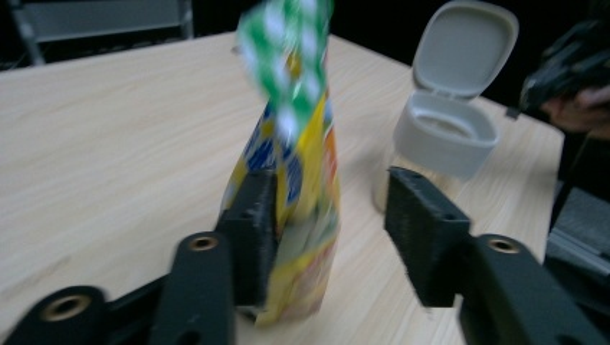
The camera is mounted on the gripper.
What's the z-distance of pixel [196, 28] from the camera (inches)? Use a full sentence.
Along the camera's viewing axis, pixel [196, 28] is 88.3 inches out.
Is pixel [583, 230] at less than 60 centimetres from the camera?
Nope.
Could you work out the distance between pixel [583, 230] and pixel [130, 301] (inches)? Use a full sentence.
The actual distance between pixel [583, 230] and pixel [130, 301] is close to 68.1 inches.
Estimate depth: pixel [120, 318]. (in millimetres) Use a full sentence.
Measured from the camera, pixel [120, 318] is 60 millimetres away.
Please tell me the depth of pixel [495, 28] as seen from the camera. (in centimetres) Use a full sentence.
Along the camera's viewing axis, pixel [495, 28] is 26.3 centimetres out.
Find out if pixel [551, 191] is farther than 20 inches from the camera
Nope.
